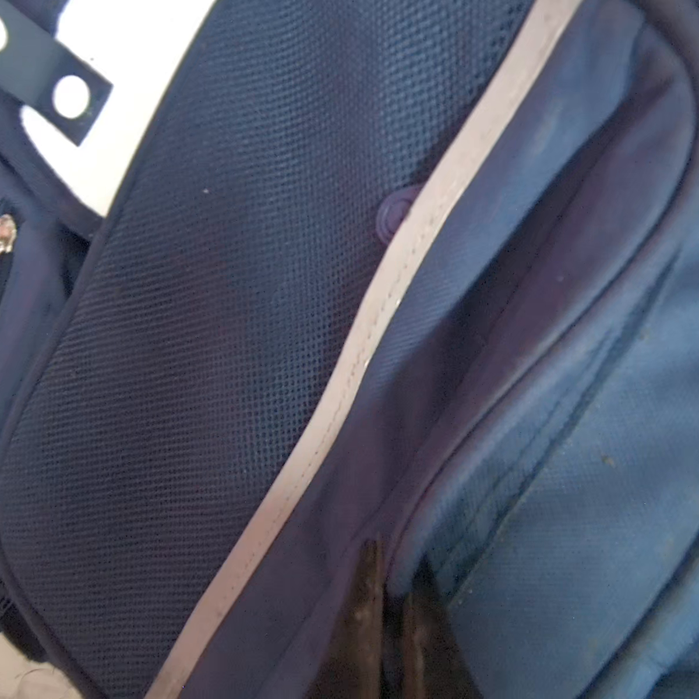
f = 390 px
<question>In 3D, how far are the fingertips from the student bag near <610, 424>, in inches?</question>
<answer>2.3 inches.</answer>
